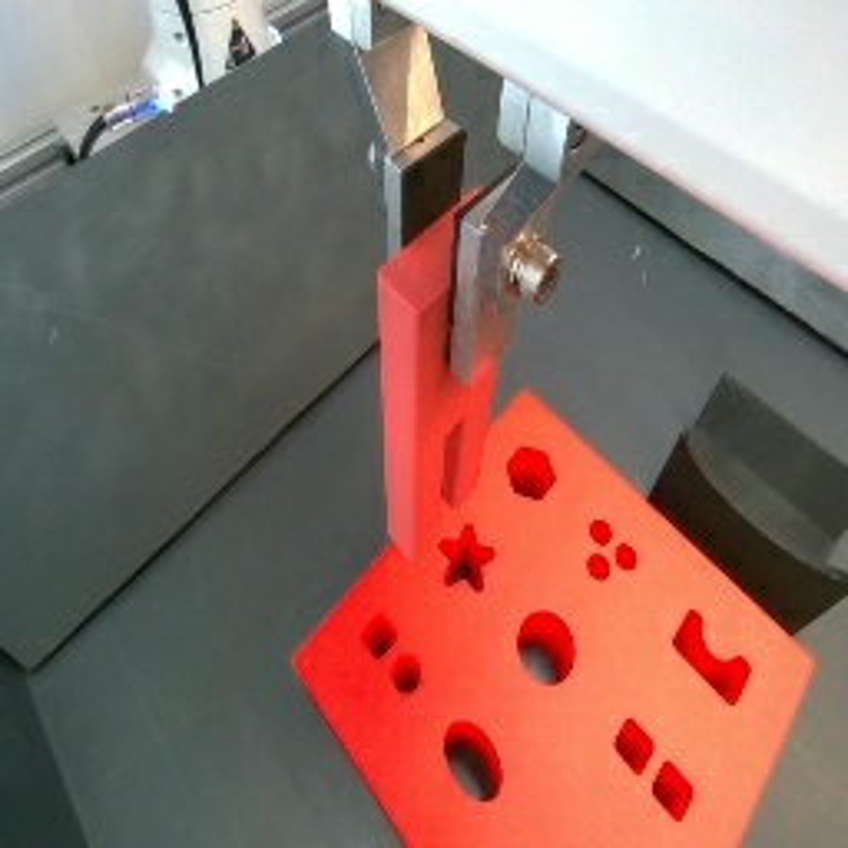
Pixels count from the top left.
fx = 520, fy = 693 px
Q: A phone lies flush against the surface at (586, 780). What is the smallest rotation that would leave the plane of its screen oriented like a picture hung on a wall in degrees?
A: 90
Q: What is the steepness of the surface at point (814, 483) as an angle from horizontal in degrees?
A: 54
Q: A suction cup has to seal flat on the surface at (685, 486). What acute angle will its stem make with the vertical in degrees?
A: 88
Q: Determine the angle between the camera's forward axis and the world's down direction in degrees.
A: 35
